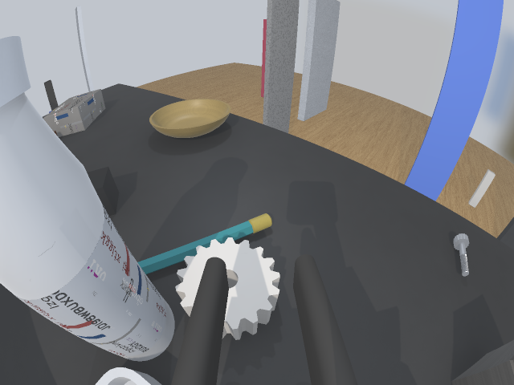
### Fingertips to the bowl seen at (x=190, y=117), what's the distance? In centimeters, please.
I estimate 26.5cm.

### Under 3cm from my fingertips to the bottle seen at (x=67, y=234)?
No.

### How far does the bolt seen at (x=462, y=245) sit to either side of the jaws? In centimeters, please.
It's 16.2cm to the right.

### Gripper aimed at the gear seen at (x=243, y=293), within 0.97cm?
No.

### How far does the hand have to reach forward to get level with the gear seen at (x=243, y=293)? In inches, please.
The gear seen at (x=243, y=293): 0.5in.

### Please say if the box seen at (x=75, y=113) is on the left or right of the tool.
Left, that's it.

